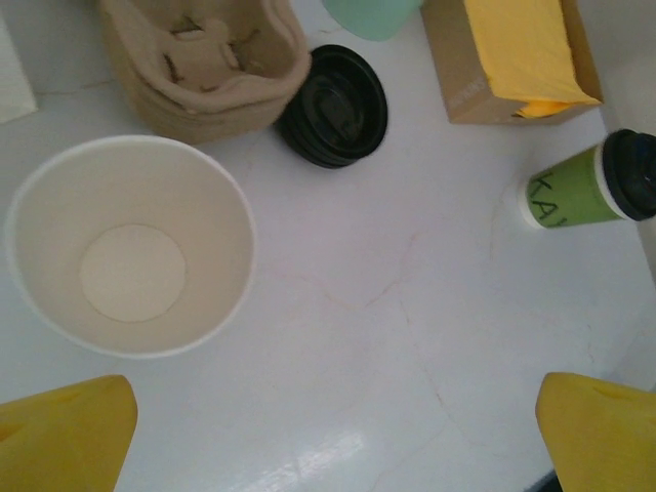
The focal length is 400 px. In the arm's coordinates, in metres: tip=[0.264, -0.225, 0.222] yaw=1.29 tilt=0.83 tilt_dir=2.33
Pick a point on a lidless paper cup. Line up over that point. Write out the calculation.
Lidless paper cup: pixel (128, 246)
Going straight down, the gripper lands at: (186, 365)
Offset right in the image ≈ -0.043 m
Offset up in the image ≈ 0.076 m
Image right, in the arm's axes = (cos(yaw), sin(yaw)) = (cos(1.29), sin(1.29)) = (0.277, 0.961)
Image up, in the arm's axes = (-sin(yaw), cos(yaw)) = (-0.961, 0.277)
Move = offset right * image right + offset up * image up = -0.043 * (0.277, 0.961) + 0.076 * (-0.961, 0.277) = (-0.085, -0.020) m
Target = tip + move = (0.264, -0.225) + (-0.085, -0.020) = (0.179, -0.245) m
Length of the move = sqrt((-0.085)^2 + (-0.020)^2) = 0.087 m
Lined up already (within 0.02 m)? 0.087 >= 0.02, so no
